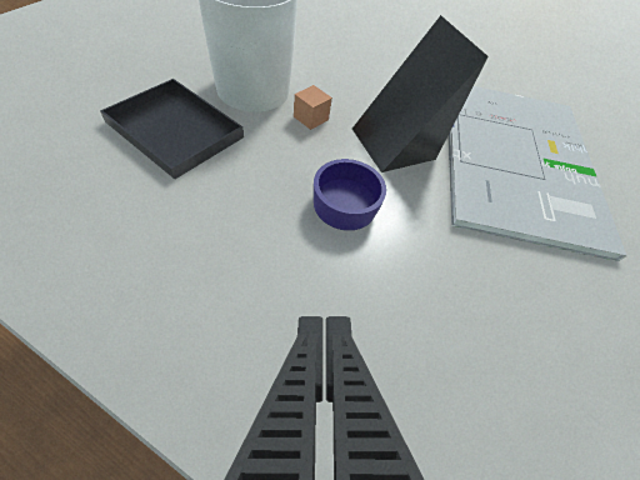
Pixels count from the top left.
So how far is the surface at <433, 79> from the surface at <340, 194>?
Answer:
125 mm.
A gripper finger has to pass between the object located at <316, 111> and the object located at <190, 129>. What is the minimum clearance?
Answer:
60 mm.
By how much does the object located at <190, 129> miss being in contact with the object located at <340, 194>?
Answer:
92 mm.
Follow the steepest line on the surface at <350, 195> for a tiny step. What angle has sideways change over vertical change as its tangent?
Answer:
90°.
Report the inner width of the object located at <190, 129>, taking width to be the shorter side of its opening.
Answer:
76 mm.
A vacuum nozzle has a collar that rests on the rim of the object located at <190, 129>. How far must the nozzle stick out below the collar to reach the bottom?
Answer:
11 mm.
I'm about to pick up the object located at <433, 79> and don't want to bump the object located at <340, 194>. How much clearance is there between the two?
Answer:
28 mm.
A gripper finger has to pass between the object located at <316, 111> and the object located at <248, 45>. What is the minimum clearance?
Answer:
20 mm.
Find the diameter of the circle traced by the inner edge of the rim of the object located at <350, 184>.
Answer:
52 mm.
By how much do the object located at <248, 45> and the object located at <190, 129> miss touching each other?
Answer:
21 mm.
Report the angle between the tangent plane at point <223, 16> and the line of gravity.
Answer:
1°.
